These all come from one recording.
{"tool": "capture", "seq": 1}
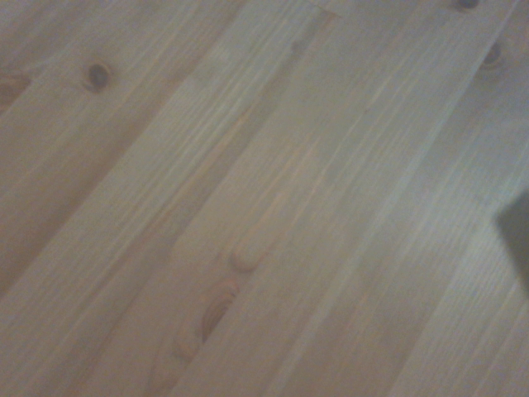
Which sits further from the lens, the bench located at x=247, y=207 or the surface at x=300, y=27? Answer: The surface at x=300, y=27.
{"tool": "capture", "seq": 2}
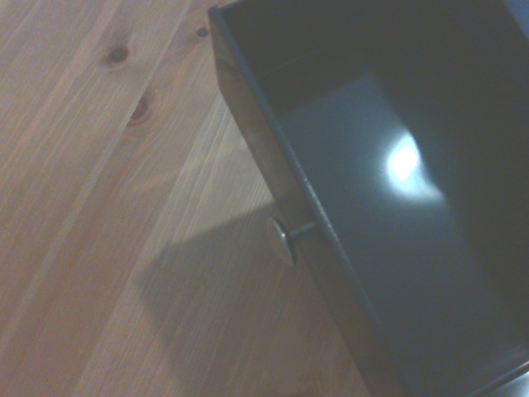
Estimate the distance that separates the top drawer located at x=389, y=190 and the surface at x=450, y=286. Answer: 53 millimetres.
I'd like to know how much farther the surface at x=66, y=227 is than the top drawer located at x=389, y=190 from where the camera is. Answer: 64 millimetres.
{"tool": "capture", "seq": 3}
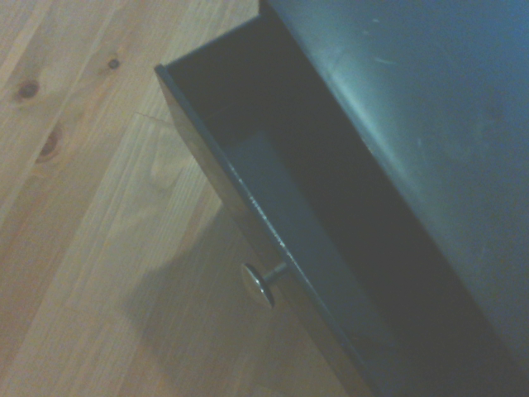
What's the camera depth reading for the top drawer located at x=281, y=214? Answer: 250 millimetres.
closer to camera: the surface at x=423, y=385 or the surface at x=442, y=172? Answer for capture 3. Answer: The surface at x=442, y=172.
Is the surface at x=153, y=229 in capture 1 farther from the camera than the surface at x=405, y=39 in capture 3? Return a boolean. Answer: True
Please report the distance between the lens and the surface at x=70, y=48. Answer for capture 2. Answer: 352 millimetres.
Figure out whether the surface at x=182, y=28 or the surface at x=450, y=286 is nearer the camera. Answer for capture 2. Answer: The surface at x=450, y=286.
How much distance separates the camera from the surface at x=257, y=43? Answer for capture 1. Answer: 328 millimetres.
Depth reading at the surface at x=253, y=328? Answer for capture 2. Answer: 292 millimetres.
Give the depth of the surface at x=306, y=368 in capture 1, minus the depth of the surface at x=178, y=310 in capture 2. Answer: -39 millimetres.
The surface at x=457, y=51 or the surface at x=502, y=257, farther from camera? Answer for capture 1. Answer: The surface at x=457, y=51.
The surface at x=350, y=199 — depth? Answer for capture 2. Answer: 246 millimetres.
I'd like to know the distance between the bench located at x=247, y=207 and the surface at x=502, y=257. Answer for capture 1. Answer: 144 millimetres.
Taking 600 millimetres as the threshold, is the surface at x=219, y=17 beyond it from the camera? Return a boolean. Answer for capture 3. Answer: False
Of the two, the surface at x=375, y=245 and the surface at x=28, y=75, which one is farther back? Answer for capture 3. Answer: The surface at x=28, y=75.
